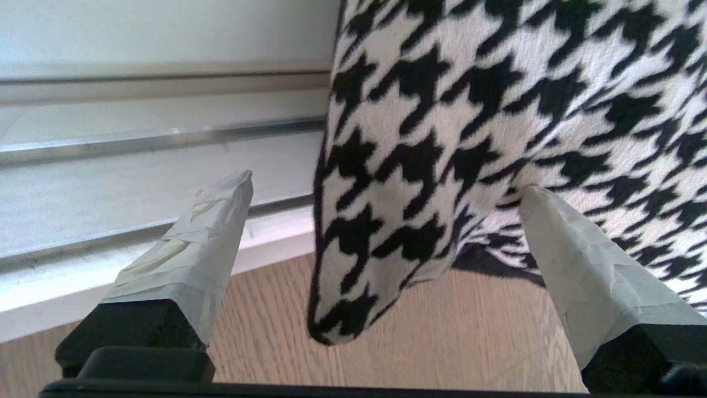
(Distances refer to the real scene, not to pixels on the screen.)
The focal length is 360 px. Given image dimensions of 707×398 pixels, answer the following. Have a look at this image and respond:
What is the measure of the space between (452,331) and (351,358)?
0.395 feet

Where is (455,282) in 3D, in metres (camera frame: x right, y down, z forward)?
(0.107, 0.081, 0.375)

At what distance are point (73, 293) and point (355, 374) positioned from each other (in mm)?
232

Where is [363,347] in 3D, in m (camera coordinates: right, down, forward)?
(0.009, 0.128, 0.320)

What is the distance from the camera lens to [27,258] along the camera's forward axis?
150 mm

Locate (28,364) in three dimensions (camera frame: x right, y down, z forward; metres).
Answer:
(-0.186, 0.092, 0.206)

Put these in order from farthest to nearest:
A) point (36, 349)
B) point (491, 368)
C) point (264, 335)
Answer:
point (491, 368)
point (264, 335)
point (36, 349)

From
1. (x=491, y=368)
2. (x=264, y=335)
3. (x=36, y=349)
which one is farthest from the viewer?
(x=491, y=368)

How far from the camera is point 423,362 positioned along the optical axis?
0.354 meters

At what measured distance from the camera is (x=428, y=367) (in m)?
0.357

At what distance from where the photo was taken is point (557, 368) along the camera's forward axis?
466 mm

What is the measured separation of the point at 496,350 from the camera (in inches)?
16.00

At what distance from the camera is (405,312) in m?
0.343

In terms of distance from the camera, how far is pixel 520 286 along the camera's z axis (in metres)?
0.427

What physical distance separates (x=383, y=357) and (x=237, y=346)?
135 millimetres

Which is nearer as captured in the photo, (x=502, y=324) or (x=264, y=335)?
(x=264, y=335)

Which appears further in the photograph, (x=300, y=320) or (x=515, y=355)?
(x=515, y=355)

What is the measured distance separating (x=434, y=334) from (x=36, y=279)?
31.6cm

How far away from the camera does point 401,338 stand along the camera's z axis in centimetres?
34.0

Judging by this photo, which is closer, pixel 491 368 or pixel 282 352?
pixel 282 352

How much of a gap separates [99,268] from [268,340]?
15.0cm

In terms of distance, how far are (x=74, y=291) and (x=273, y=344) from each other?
0.507 feet

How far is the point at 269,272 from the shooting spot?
27.6 centimetres
